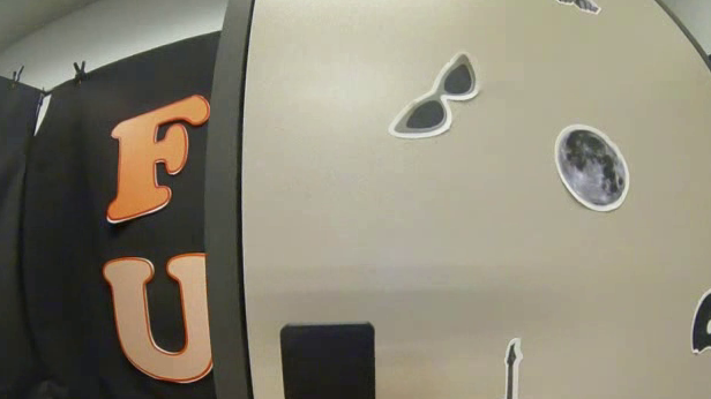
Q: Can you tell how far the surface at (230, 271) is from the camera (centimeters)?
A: 15.3 cm.
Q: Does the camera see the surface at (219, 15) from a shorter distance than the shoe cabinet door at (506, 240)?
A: No.
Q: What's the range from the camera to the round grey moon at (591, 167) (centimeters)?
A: 15.4 cm.
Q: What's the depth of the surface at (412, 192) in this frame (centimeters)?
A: 15.6 cm.
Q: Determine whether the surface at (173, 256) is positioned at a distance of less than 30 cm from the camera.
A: No.
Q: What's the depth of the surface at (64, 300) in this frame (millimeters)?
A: 701 mm.
